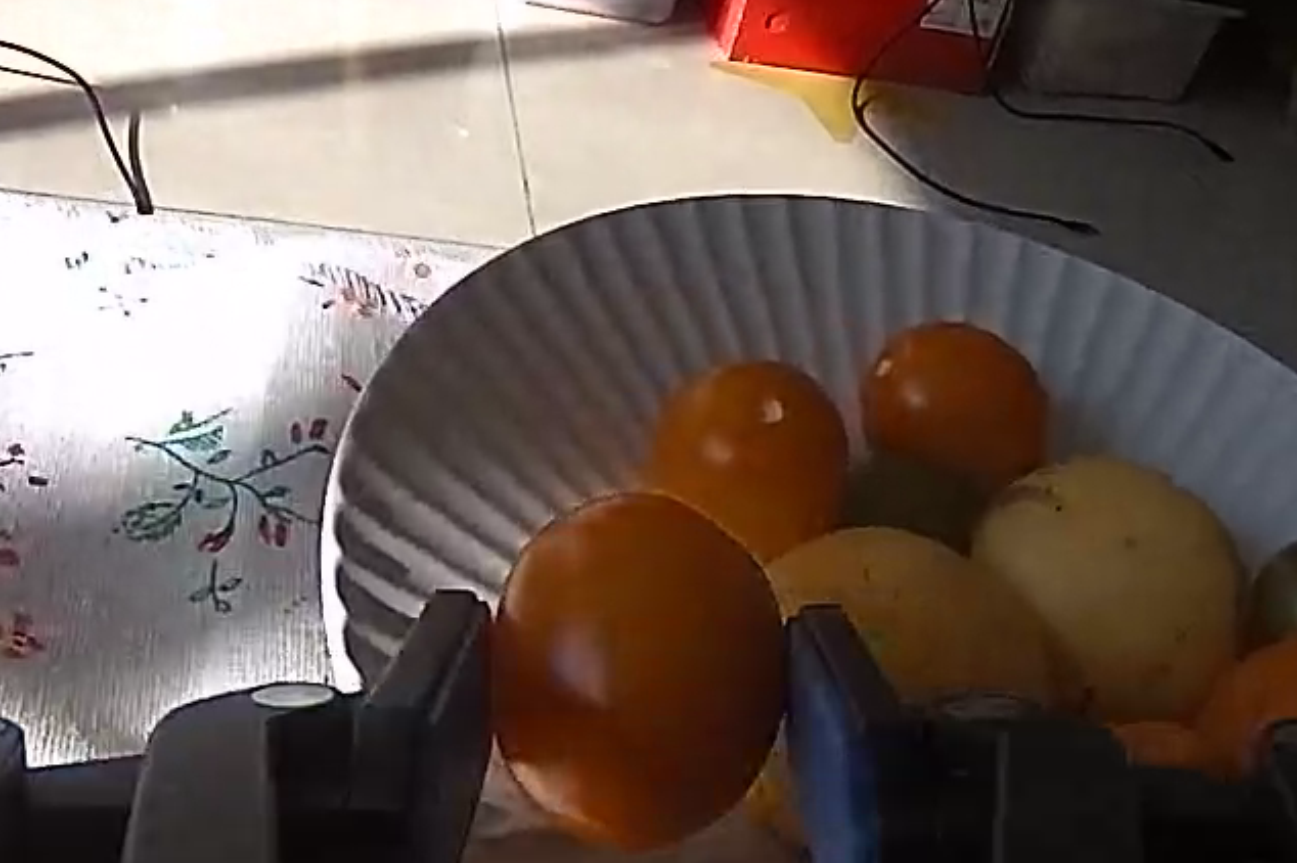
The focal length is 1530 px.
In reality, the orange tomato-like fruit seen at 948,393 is 0.03 m wide.
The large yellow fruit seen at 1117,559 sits 0.22 m from the camera.
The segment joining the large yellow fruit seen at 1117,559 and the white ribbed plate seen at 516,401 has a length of 0.09 m.
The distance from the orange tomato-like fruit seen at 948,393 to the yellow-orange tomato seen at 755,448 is 0.04 m.
